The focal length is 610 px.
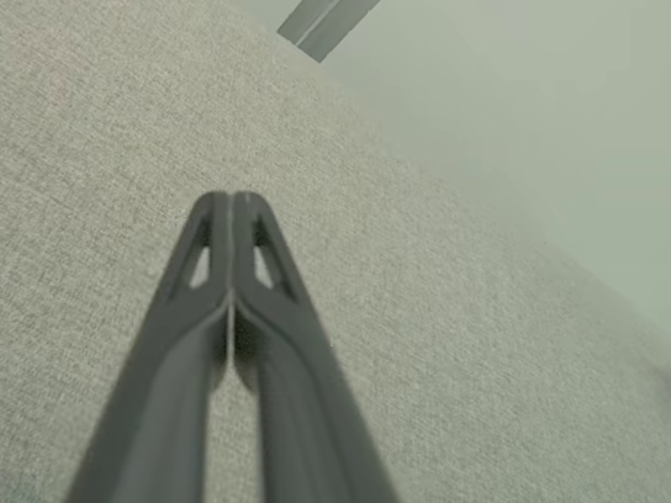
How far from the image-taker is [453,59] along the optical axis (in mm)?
808

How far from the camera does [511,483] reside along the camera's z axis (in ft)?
0.965

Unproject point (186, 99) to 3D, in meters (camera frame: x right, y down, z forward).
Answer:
(-0.072, -0.076, 0.284)

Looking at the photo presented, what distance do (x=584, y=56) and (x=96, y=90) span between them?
2.404 feet

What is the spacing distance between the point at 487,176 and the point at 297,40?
0.358 meters

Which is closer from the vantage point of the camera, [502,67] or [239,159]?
[239,159]

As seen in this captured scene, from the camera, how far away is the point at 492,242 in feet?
1.467

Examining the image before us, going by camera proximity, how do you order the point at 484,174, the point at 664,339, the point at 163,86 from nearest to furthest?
the point at 163,86 < the point at 664,339 < the point at 484,174

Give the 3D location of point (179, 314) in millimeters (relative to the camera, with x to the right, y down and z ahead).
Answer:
(-20, 8, 76)

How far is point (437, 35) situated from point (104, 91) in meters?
0.623

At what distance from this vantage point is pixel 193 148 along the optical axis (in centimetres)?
26.5

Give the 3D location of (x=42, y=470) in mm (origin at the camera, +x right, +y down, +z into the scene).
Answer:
(-78, 59, 155)

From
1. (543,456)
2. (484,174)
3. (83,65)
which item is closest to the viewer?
(83,65)

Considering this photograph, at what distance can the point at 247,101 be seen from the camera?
32.4 cm

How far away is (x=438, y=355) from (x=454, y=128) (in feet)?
2.064

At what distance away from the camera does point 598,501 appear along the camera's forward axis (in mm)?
339

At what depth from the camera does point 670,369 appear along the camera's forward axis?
1.866 feet

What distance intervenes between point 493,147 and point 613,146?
0.531 feet

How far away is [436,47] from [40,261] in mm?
708

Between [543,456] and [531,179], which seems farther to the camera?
[531,179]

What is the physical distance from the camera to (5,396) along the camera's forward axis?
156mm

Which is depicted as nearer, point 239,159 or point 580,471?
point 239,159

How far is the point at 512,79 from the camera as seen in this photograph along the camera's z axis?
0.833 metres
